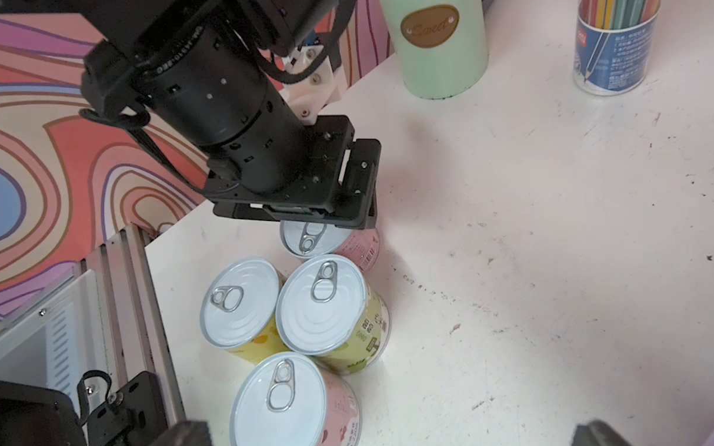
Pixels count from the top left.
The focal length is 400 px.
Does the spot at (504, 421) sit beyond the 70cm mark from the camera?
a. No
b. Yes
a
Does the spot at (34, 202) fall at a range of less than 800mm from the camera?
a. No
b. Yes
b
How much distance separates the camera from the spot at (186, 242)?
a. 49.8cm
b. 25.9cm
a
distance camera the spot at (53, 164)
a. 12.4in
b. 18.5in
b
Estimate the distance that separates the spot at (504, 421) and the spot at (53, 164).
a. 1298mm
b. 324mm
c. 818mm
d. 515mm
d
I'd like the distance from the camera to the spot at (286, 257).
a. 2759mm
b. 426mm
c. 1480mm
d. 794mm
b
